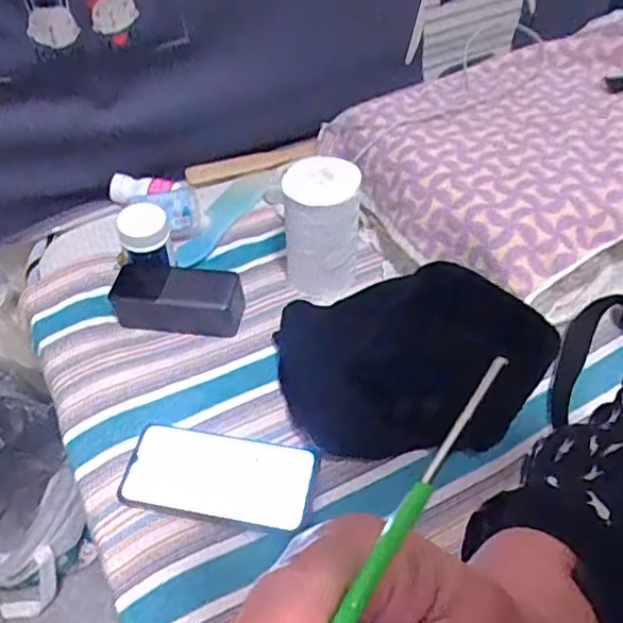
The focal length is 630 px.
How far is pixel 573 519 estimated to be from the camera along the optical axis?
256 mm

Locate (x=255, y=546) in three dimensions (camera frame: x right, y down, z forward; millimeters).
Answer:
(-45, 191, 514)

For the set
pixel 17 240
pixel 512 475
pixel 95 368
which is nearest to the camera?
pixel 512 475

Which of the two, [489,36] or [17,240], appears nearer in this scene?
[17,240]

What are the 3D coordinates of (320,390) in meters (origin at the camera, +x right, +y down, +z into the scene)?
(0.008, 0.073, 0.588)

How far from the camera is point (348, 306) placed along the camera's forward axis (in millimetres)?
644

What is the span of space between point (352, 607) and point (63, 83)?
0.73 meters

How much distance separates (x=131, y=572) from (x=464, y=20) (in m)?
1.07

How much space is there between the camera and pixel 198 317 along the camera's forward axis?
26.19 inches

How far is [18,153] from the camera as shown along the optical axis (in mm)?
760

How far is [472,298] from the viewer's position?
56.0cm

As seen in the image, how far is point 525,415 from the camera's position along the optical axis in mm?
591

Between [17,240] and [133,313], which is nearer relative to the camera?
[133,313]

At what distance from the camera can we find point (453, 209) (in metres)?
0.66

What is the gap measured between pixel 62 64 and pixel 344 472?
1.757 feet

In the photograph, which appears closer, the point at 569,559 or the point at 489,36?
the point at 569,559

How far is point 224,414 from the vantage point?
600 millimetres

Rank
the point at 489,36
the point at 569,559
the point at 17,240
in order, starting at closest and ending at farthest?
the point at 569,559
the point at 17,240
the point at 489,36

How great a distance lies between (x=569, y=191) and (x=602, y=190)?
3.9 cm

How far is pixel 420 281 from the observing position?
2.019ft

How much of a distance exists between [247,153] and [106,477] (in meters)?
0.55

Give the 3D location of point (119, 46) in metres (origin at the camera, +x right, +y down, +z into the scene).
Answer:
(-0.217, -0.300, 0.718)

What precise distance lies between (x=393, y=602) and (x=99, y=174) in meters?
0.76
